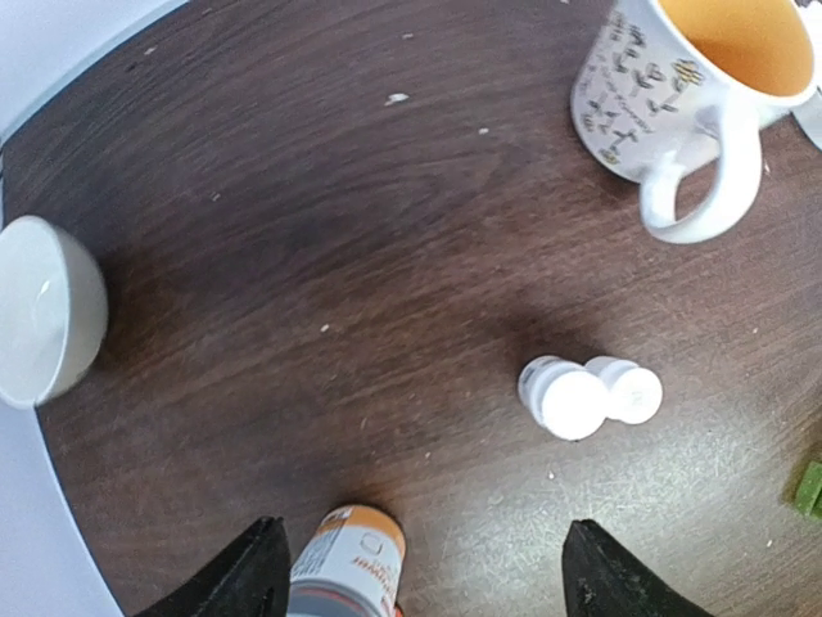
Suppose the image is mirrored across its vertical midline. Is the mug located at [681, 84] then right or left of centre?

Left.

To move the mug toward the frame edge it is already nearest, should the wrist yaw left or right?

Left.

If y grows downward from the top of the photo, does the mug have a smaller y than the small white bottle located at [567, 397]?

Yes.

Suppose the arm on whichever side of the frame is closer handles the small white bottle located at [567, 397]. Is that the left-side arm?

No.

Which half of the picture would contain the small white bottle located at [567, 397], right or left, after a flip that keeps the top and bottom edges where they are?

Left.

